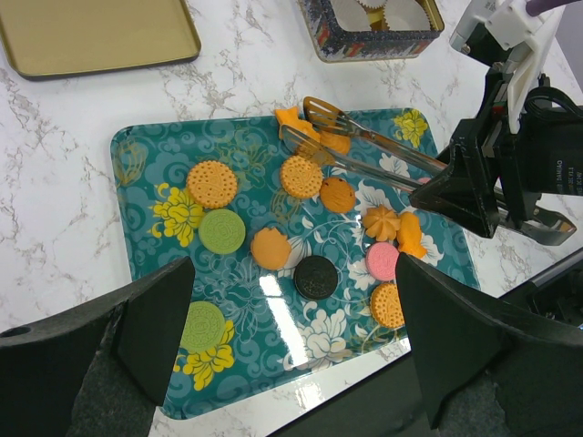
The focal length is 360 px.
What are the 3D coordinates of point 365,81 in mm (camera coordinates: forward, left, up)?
(465, -91, 182)

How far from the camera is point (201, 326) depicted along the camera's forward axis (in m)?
0.318

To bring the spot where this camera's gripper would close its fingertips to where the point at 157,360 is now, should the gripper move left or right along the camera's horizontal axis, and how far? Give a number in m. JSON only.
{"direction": "left", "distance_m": 0.042}

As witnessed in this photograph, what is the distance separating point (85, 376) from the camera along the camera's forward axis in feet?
0.240

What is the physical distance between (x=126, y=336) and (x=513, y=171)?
0.230m

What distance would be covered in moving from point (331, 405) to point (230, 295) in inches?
5.85

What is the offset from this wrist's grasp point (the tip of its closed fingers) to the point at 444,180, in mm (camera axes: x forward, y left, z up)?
(124, -115, 49)

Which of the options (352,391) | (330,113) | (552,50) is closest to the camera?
(352,391)

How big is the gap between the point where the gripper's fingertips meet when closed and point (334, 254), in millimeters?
242

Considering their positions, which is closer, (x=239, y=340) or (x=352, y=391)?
(x=239, y=340)

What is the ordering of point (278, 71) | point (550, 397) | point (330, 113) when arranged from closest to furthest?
point (550, 397)
point (330, 113)
point (278, 71)

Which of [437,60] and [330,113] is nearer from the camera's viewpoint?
[330,113]

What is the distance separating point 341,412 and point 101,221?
29.3 cm

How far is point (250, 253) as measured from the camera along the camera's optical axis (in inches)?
13.93

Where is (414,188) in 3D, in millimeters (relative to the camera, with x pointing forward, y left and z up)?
(338, -112, 30)

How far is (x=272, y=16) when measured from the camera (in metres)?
0.437

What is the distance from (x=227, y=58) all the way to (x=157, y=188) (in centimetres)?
17.4

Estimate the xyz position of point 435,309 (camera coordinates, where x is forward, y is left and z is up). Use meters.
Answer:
(0.107, -0.042, -0.027)

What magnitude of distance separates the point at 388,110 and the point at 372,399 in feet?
1.098

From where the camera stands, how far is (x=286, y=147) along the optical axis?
394 mm

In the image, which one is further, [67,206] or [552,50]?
[552,50]

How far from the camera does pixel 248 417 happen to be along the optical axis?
12.75 inches

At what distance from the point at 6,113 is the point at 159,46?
15.5cm

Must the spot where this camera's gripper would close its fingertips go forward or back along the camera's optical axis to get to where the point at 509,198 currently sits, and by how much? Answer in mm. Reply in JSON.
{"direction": "forward", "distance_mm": 90}

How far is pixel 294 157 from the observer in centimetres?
38.5

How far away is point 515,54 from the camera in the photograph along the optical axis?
187 mm

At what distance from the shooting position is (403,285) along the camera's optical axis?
140 millimetres
